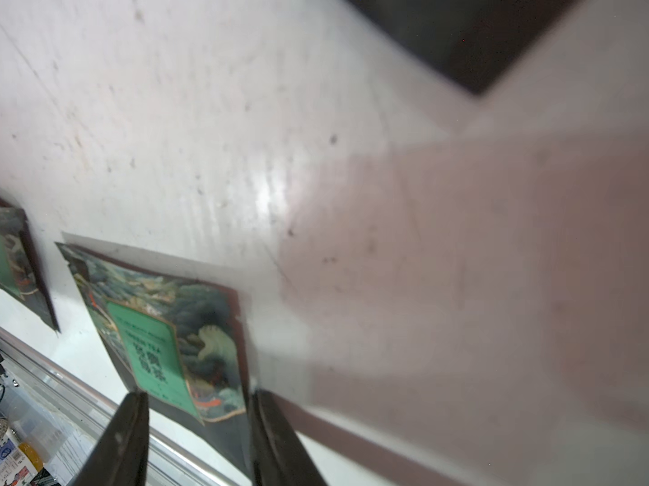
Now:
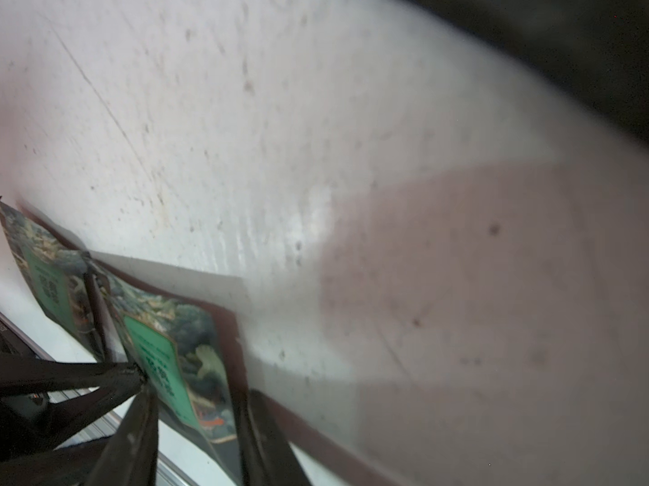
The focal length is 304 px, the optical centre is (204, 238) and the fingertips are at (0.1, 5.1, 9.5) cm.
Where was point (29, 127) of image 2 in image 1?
out of view
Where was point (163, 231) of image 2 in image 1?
[84, 175]
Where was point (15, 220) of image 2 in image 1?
out of view
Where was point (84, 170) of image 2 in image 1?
[3, 118]
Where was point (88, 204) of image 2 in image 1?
[12, 154]
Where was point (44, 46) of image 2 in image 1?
out of view
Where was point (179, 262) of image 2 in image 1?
[103, 206]
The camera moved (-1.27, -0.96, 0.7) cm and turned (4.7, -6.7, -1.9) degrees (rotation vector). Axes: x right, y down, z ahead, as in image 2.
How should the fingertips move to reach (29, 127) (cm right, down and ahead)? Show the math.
Match in image 1: out of view, so can't triangulate
Estimated depth ≈ 12.4 cm
Right of the camera ≈ -7.2 cm
Down from the camera ≈ -4.2 cm
From the fingertips = (right, down, depth) - fingertips = (-7.2, -4.2, 12.4) - (0.1, 5.1, 9.5) = (-7.3, -9.3, 2.9) cm
Between the fingers? no
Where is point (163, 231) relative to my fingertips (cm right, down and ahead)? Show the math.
Match in image 1: (84, 175)
Lens distortion: small
With the camera's turn undone = (84, 175) rotated by (-4.7, 6.7, 1.9) degrees = (126, 199)
Shift in x = 126 - 163 = -37 px
Pixels from centre = 126 - 204 = -78 px
Depth = (focal length · move right - pixels from centre · move ahead) / shift = (304 · (-1.27) - (-78) · 0.7) / (-37) = (-386.08 - (-54.6)) / (-37) = -331.48 / (-37) = 9.0 cm
Right of the camera = (x - centre x) · depth / focal length = (163 - 204) · 9.0 / 304 = -1.2 cm
Down from the camera = (y - centre y) · depth / focal length = (231 - 238) · 9.0 / 304 = -0.2 cm
From the fingertips = (right, down, depth) - fingertips = (-1.2, -0.2, 9.0) - (0.1, 5.1, 9.5) = (-1.3, -5.3, -0.5) cm
Between the fingers? no
